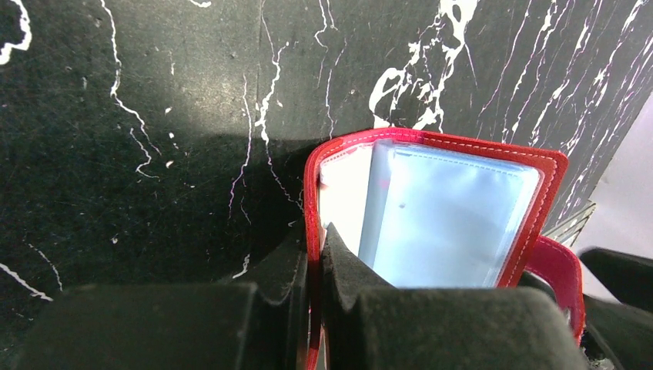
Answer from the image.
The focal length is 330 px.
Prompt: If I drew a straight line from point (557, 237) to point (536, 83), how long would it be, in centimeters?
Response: I'd say 39.3 cm.

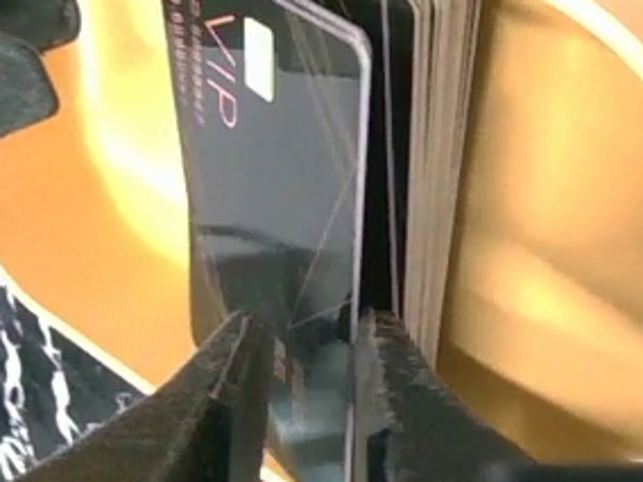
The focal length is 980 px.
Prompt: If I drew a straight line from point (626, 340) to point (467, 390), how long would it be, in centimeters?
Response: I'd say 6.4 cm.

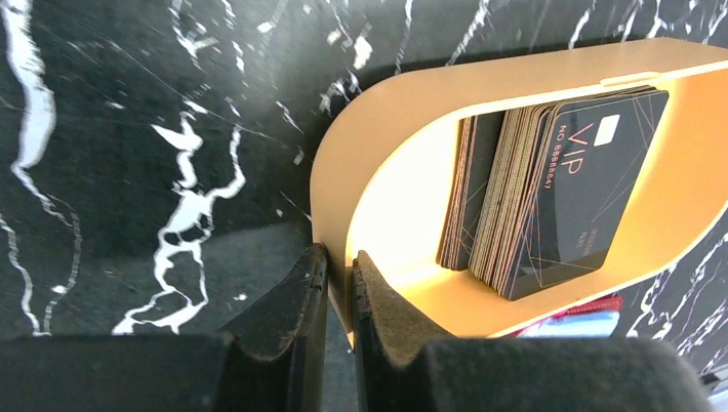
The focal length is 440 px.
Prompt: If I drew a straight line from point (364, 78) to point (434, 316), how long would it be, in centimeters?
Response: I'd say 9.9 cm.

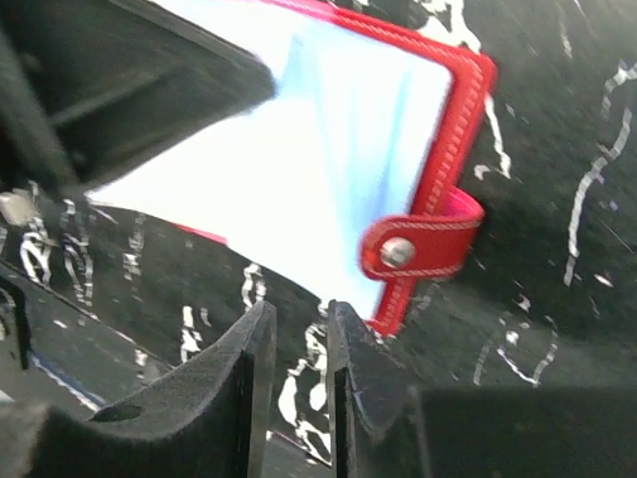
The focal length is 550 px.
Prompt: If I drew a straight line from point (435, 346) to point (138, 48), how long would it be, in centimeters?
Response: I'd say 14.3 cm.

